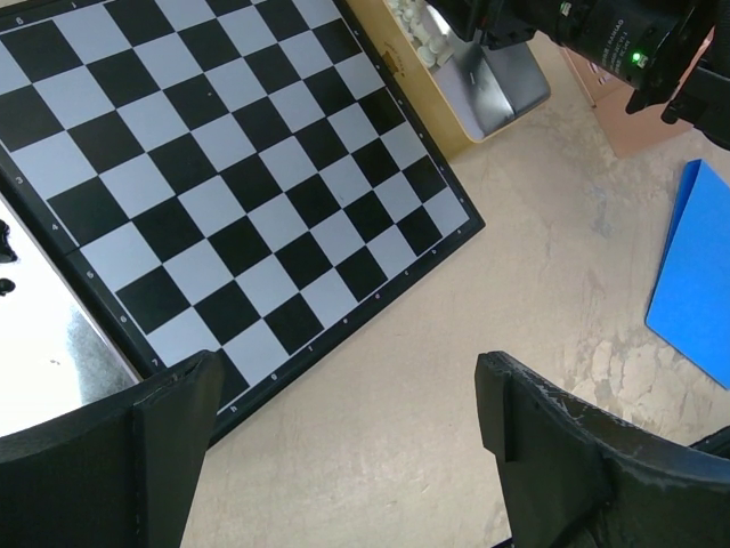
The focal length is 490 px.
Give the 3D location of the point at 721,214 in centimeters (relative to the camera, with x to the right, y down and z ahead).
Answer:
(43.5, -7.3, 57.9)

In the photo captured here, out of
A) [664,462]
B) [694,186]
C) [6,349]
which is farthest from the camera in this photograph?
[694,186]

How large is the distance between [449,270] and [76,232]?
27.2 cm

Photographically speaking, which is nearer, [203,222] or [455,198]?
[203,222]

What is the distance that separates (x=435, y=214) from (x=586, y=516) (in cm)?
33.4

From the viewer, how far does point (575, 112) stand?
516mm

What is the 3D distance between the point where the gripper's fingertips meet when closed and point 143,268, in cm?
20.3

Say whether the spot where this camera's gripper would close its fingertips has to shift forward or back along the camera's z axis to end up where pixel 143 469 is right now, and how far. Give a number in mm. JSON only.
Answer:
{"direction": "back", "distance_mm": 51}

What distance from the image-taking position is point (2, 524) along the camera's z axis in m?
0.062

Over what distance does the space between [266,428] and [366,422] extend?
75mm

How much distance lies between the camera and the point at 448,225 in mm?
401

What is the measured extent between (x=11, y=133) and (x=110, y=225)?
0.072 meters

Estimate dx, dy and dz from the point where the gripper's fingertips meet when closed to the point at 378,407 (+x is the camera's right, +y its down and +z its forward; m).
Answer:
(0.013, 0.073, 0.219)

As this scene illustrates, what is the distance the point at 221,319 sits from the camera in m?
0.315

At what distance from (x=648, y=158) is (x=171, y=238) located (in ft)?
1.722

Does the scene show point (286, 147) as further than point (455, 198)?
No

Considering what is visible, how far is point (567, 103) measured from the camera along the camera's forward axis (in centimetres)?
51.3

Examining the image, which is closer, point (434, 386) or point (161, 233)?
point (161, 233)

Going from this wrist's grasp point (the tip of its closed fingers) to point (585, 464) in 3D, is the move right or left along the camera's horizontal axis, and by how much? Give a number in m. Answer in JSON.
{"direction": "right", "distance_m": 0.038}

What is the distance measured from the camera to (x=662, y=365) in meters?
0.510

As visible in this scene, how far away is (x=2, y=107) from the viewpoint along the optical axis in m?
0.284

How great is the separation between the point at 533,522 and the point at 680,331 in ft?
1.737

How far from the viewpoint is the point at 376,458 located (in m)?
0.361

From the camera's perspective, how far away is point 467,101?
0.434 meters

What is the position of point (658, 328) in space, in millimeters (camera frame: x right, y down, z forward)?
(316, 58, 513)

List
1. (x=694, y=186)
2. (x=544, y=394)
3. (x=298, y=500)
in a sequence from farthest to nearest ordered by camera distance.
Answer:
(x=694, y=186) → (x=298, y=500) → (x=544, y=394)

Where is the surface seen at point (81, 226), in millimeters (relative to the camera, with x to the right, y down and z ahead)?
(-166, -28, 290)
